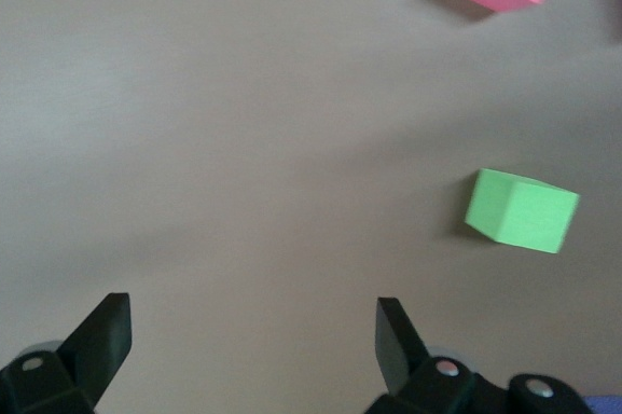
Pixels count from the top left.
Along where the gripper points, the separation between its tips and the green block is 0.207 m.
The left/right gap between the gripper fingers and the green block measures 0.224 m right.
